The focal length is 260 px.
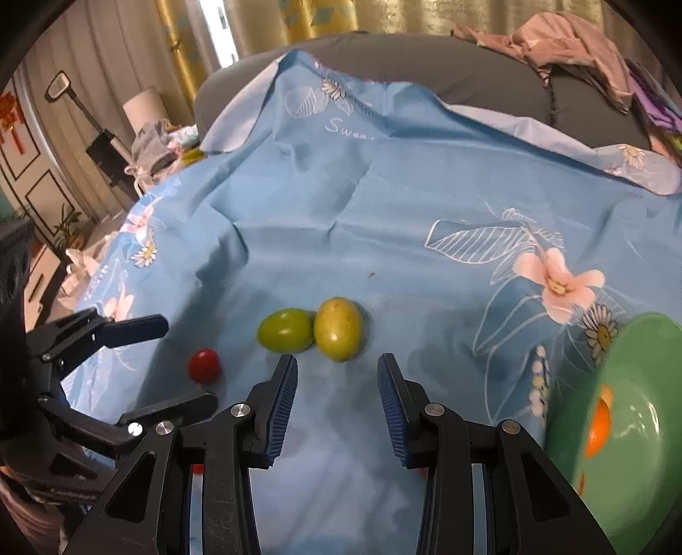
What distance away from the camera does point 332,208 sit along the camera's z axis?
0.804ft

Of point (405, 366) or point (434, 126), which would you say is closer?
point (405, 366)

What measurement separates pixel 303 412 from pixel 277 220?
0.172 metres

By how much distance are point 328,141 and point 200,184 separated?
0.222 meters

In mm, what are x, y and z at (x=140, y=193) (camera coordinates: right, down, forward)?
(-532, -265, 514)

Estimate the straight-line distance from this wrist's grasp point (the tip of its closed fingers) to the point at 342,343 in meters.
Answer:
0.039

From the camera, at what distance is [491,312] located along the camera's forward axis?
0.174 meters

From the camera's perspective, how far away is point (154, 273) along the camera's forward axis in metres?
0.270

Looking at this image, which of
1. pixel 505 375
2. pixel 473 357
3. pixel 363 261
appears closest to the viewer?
pixel 505 375

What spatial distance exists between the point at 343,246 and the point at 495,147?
0.344 m

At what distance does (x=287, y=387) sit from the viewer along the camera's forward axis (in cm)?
9.5

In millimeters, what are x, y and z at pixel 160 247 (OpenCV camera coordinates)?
(-235, -59, 283)

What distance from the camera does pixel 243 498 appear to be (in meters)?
0.044

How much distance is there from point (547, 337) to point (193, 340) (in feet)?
0.900

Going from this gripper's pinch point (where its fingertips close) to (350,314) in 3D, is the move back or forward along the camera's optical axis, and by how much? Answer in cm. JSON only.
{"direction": "forward", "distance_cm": 4.6}

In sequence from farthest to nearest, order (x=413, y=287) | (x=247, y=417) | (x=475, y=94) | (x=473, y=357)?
(x=475, y=94)
(x=413, y=287)
(x=473, y=357)
(x=247, y=417)

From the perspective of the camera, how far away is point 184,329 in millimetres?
198

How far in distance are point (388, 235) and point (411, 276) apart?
0.131ft

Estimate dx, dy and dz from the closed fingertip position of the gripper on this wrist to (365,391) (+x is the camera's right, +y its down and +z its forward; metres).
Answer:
(0.016, 0.030, 0.040)

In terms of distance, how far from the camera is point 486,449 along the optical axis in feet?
0.200

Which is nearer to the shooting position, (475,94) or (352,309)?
(352,309)

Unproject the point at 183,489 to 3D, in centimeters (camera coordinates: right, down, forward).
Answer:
(-4.6, 5.8, 5.1)

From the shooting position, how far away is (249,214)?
269mm

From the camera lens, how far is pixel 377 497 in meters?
0.124

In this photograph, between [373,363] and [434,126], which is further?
[434,126]

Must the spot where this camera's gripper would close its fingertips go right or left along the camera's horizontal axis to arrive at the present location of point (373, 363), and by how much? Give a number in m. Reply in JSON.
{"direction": "right", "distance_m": 0.022}

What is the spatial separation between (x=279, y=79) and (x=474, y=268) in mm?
457
